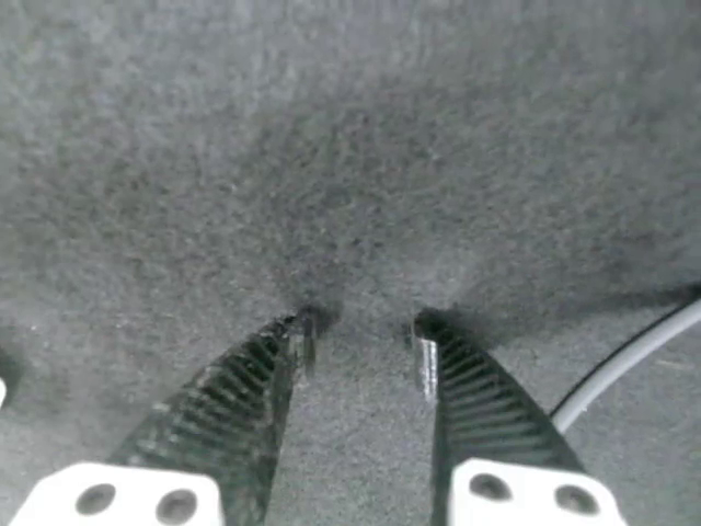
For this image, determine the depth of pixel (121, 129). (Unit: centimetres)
The camera is 11.8 cm from pixel (121, 129).
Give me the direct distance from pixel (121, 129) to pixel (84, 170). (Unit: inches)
0.6 in or so.
